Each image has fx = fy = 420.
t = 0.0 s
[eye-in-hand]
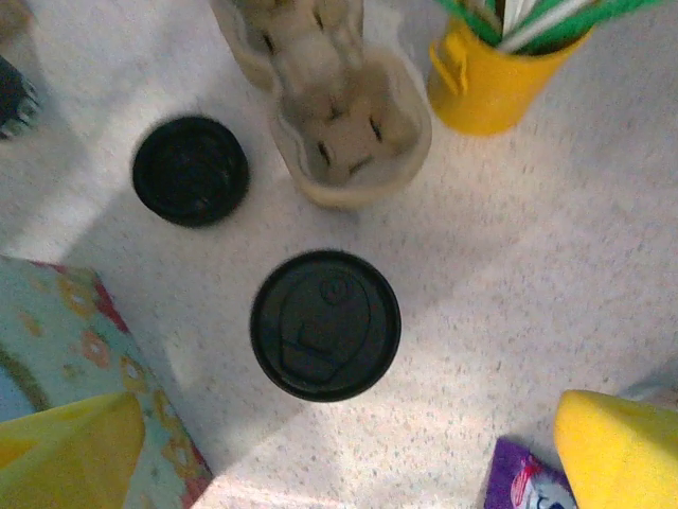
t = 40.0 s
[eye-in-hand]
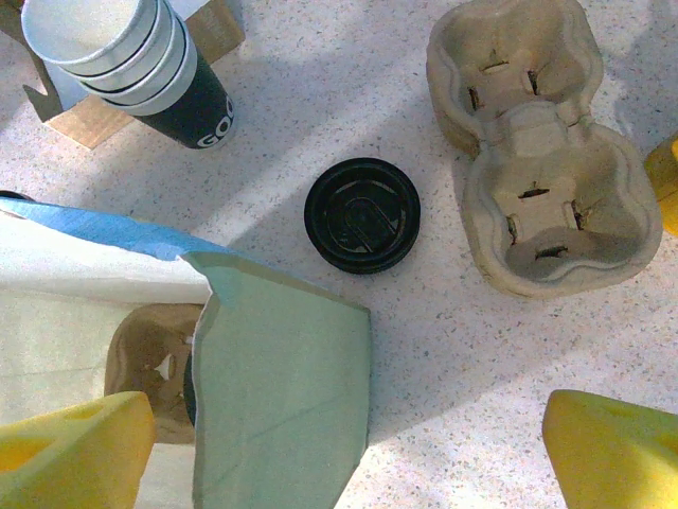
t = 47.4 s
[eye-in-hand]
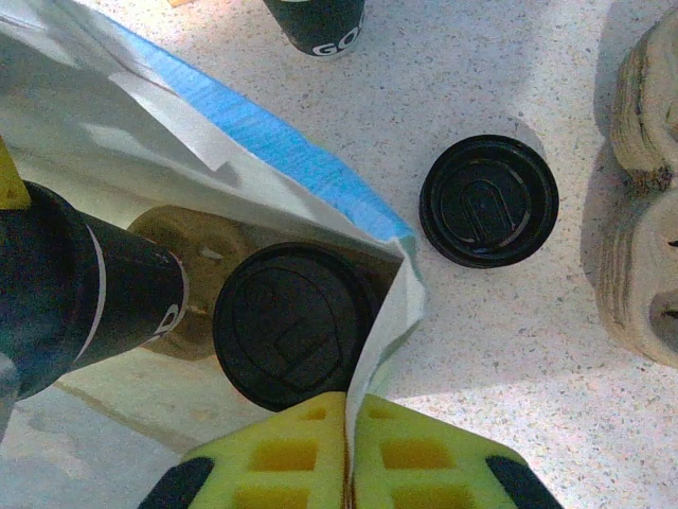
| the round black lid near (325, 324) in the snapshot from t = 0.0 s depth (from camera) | 0.230m |
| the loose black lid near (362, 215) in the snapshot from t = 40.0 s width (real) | 0.089m |
